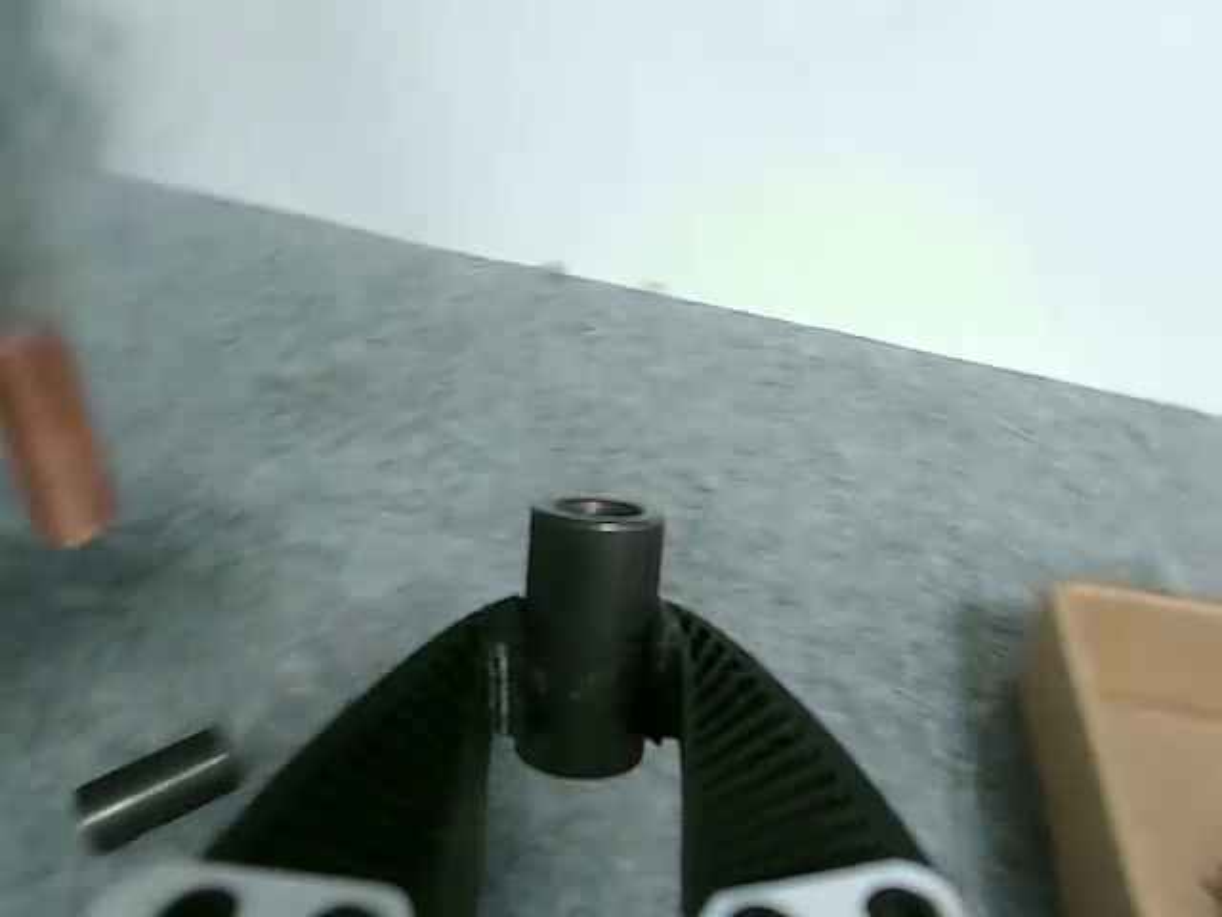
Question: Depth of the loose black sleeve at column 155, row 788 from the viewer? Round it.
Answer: ~21 centimetres

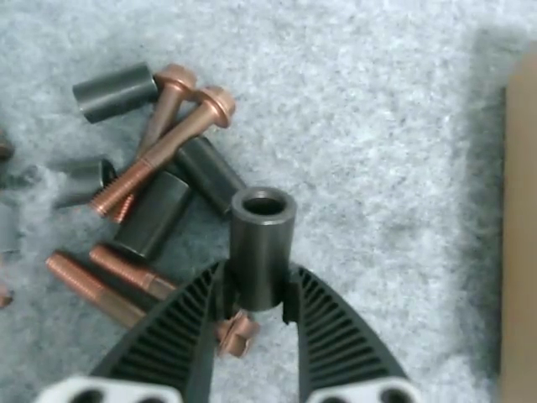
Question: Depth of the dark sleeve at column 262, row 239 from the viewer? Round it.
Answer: ~11 centimetres

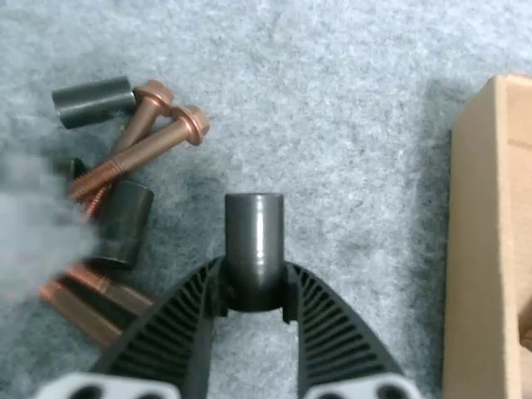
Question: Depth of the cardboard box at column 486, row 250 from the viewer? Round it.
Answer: ~15 centimetres

